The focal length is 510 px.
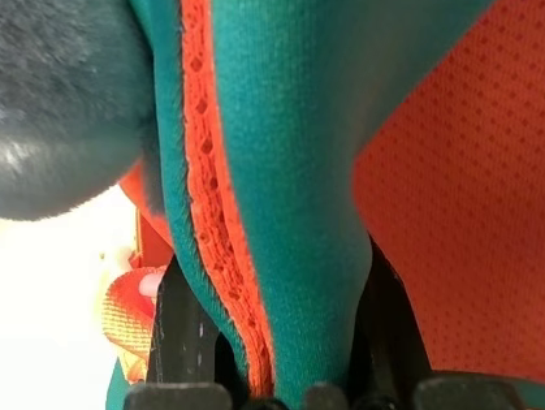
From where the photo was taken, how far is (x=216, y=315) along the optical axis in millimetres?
74

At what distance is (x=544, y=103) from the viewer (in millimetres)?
111

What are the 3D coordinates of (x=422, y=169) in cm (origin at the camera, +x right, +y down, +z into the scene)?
(3.6, -0.9, 12.6)

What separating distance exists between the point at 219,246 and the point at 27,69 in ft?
0.108

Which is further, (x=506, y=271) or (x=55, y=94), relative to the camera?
(x=506, y=271)

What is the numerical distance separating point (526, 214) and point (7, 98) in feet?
0.371

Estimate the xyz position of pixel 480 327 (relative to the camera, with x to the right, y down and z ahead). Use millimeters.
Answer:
(54, 32, 142)

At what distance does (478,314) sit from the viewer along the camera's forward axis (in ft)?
0.461

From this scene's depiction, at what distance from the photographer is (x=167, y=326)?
0.259 feet

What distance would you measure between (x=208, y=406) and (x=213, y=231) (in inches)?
0.85

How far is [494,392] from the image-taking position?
6.8cm

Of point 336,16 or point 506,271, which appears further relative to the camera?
point 506,271

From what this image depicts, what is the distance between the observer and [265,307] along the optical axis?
2.73 inches

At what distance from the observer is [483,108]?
11.6 centimetres

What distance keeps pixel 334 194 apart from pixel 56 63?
39mm

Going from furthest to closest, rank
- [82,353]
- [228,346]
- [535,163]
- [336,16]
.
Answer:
1. [82,353]
2. [535,163]
3. [228,346]
4. [336,16]

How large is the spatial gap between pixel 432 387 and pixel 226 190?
3.6 cm

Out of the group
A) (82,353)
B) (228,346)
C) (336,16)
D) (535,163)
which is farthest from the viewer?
(82,353)

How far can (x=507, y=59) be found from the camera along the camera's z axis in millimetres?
110

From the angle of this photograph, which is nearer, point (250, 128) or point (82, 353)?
point (250, 128)

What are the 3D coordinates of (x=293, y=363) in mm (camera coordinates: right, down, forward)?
(3, 22, 72)

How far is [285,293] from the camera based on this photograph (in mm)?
67

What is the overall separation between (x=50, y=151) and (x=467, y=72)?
90 millimetres
